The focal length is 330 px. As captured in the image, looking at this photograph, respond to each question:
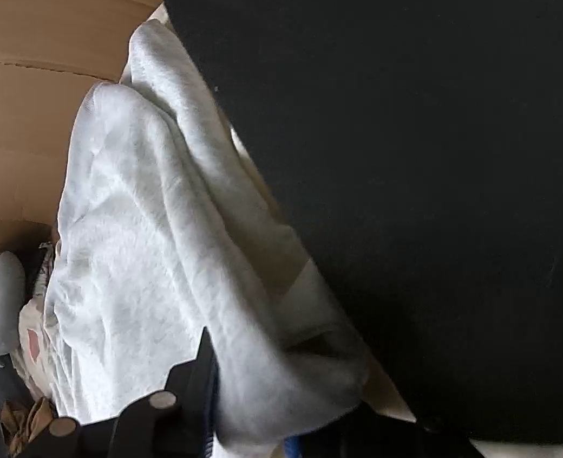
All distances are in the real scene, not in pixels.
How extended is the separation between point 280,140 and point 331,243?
0.032 m

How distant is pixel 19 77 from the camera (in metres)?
0.279

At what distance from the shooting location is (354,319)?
3.23 inches

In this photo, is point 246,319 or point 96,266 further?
point 96,266

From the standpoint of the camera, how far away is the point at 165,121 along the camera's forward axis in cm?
15.7

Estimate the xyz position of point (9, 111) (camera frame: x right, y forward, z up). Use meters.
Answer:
(-0.368, 0.323, 0.172)

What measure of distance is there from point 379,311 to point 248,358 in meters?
0.037

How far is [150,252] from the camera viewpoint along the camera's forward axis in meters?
0.194

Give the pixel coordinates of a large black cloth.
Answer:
[432,153]

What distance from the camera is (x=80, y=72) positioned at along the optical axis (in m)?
0.313

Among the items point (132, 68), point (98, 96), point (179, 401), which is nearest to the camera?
point (179, 401)

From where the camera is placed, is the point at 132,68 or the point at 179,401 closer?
the point at 179,401

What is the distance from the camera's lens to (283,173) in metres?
0.091

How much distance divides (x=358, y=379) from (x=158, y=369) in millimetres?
123

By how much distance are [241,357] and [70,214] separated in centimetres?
33.0

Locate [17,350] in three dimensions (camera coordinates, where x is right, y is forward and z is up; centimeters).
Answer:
(-69.7, 63.1, -32.0)

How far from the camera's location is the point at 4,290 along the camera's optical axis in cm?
57.5

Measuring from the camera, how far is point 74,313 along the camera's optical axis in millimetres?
321
